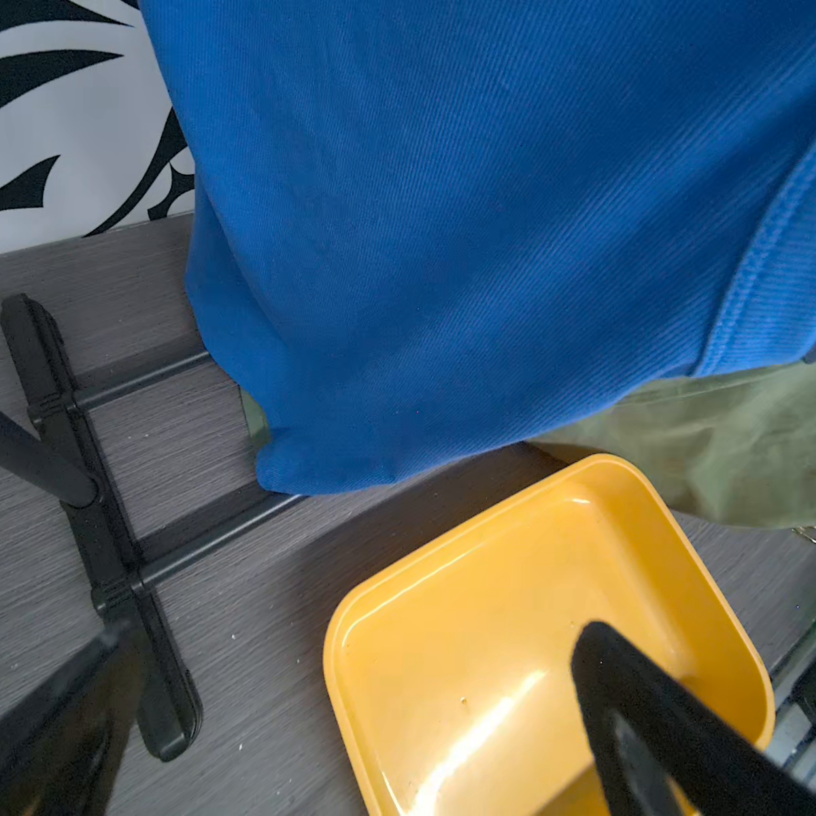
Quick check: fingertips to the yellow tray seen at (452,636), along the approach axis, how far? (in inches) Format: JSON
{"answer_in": 8.3}

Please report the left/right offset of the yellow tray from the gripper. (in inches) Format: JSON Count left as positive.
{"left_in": -3.7}

